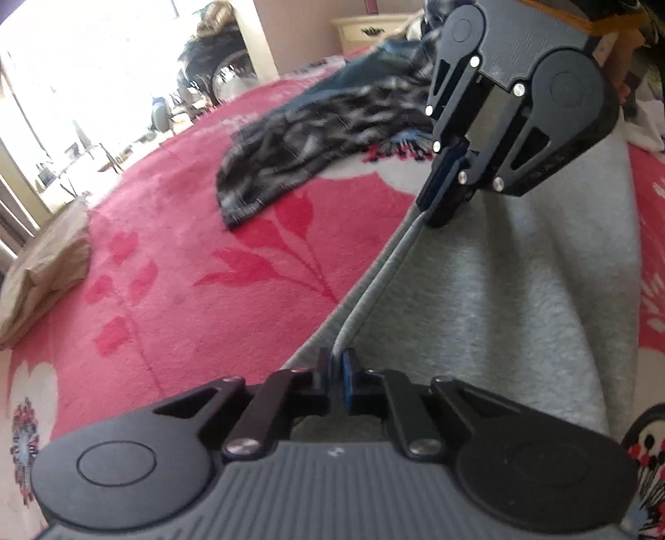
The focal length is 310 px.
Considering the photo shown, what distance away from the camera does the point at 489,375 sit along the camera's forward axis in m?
0.13

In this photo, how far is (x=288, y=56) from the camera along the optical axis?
1.35 meters

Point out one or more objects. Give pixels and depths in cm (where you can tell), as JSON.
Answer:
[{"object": "pink flowered blanket", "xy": [200, 233], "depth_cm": 29.6}, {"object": "grey fleece garment", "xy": [499, 299], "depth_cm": 15.3}, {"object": "black-and-white checked garment", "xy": [308, 141], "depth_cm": 34.2}, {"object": "tan folded cloth", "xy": [46, 266]}]

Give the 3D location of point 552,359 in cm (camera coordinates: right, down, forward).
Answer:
(10.7, 3.7, 12.3)

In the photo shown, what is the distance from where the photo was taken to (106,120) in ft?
6.25

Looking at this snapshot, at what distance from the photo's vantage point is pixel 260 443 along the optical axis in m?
0.06

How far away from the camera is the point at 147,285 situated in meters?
0.26

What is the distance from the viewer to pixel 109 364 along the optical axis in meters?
0.21

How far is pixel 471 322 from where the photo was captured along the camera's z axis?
14.9 cm

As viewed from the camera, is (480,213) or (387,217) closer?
(480,213)

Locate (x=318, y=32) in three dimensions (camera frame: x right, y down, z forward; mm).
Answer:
(-83, -1388, 1298)

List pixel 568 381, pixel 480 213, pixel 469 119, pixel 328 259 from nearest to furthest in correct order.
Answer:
pixel 568 381 → pixel 469 119 → pixel 480 213 → pixel 328 259

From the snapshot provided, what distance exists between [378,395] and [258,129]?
0.41m

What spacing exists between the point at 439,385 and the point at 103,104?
3.21 m

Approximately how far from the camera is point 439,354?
0.469 ft

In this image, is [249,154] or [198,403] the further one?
[249,154]

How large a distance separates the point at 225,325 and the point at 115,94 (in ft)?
10.03

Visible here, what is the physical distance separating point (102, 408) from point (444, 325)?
259 millimetres
